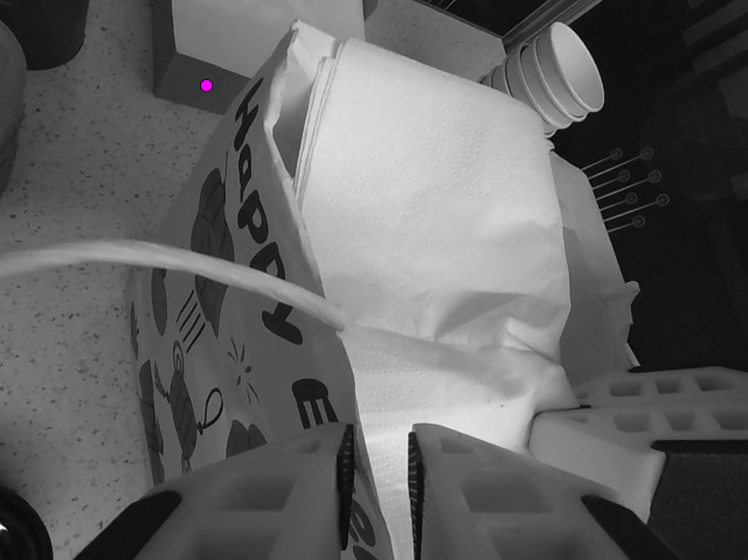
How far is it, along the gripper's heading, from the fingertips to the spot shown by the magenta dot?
Roughly 0.312 m.
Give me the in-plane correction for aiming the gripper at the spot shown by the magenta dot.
Left by 0.138 m, then up by 0.048 m.
